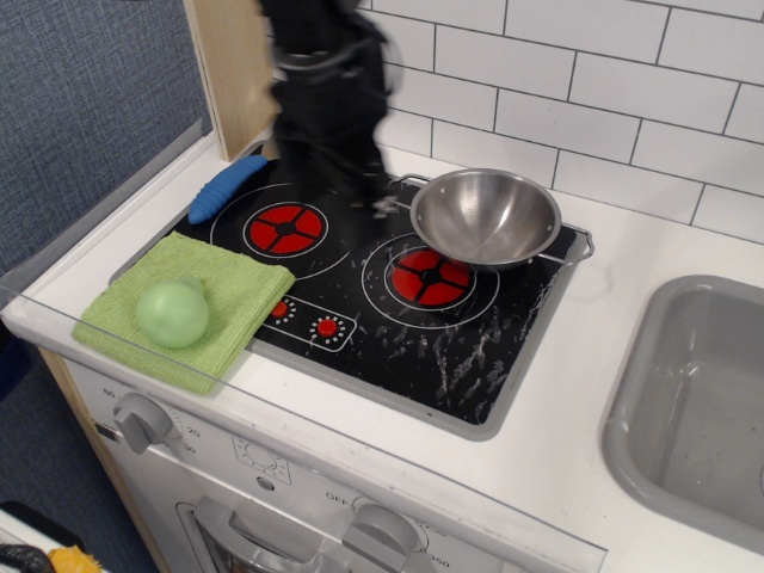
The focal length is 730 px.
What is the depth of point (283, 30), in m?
0.34
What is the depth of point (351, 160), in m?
0.36
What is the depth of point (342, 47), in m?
0.34
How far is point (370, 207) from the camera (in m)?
0.37
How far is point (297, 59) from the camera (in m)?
0.34
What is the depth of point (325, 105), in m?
0.36
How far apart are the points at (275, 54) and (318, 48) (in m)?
0.02
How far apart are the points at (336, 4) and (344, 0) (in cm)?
0.8
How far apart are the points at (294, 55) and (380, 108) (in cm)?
5.9
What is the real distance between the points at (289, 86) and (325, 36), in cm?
4.2
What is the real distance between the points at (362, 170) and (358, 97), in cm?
4.2
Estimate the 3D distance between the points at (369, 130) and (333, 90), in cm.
2.9
